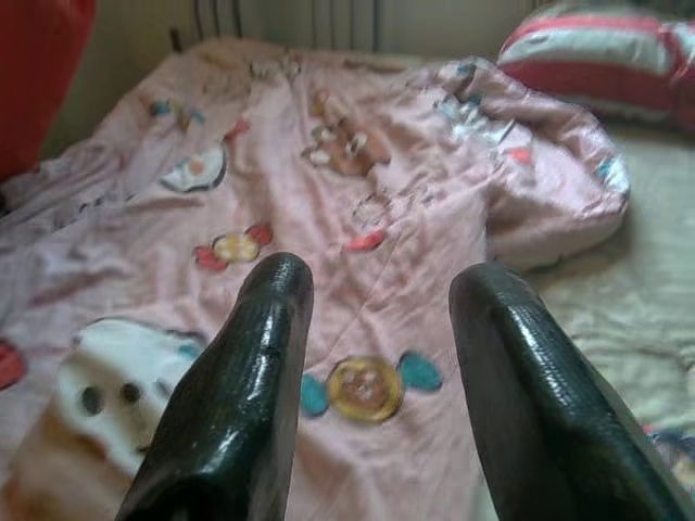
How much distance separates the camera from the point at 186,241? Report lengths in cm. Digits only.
63.3
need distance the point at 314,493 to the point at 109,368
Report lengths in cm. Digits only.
20.1
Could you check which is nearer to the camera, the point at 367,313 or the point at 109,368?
point at 109,368
